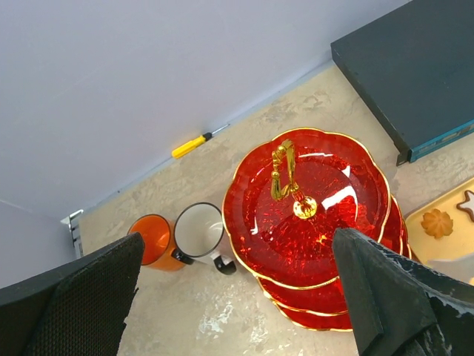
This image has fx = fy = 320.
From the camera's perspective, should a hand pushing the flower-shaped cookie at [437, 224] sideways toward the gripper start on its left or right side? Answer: Right
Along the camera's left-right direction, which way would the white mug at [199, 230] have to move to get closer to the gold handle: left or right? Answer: Right
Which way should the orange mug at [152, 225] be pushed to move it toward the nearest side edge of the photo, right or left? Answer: Left
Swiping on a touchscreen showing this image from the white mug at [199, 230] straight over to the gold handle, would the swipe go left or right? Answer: Right
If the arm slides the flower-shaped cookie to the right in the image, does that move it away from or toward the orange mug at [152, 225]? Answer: Away from
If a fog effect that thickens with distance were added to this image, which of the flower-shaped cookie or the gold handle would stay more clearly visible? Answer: The gold handle
